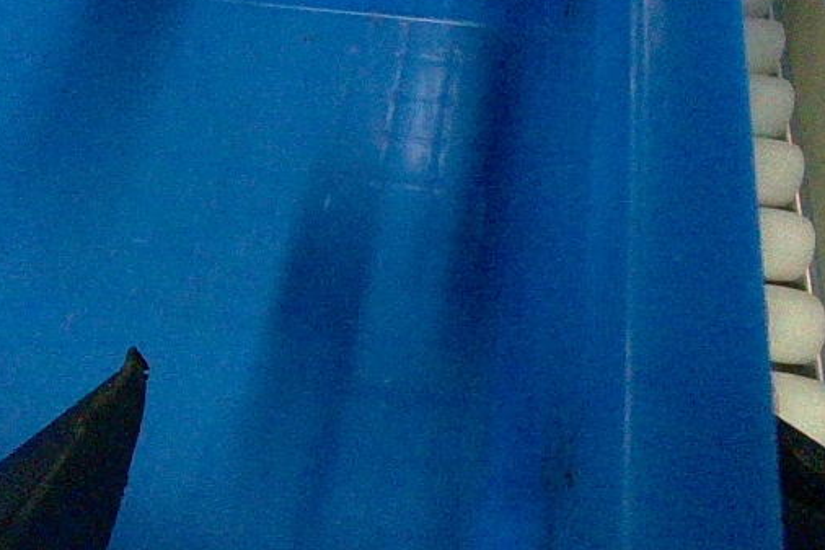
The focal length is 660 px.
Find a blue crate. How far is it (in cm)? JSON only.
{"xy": [352, 124], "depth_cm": 26.4}
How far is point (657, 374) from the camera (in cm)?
7.0
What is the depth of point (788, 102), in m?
0.299
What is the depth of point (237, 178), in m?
0.258
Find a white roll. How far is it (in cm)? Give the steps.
Location: (798, 325)
Opposite edges: (795, 289), (795, 363)
Span in the image = 363 − 289 = 74 px
Physical span ≈ 2.8 cm
Depth = focal length × physical span / span in the image = 660 × 2.8 / 74 = 25.0 cm
